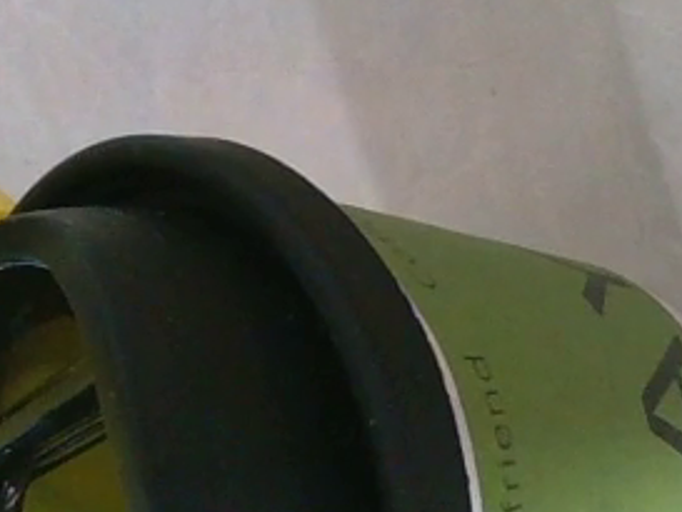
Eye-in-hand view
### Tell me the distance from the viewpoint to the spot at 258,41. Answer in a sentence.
The depth is 26.3 cm.

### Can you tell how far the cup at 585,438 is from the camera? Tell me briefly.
About 10.6 cm.

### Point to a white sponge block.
I'd need a view that shows the white sponge block, and this one doesn't.

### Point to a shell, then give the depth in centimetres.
No shell in view, so I can't say.

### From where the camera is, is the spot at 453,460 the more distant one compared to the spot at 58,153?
nope

